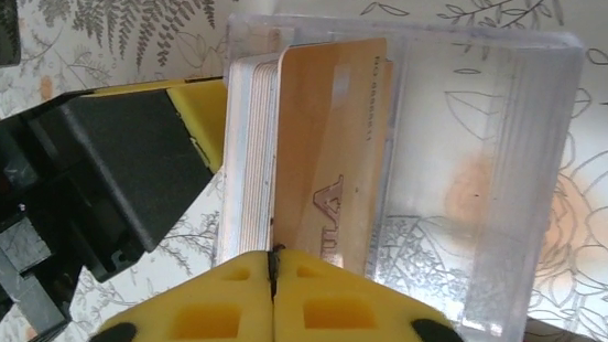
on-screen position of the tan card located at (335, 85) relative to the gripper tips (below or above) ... above
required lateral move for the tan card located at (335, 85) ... right
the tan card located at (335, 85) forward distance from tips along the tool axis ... 3.1 cm
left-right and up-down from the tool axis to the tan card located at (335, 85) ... right by 1.6 cm / up by 3.1 cm
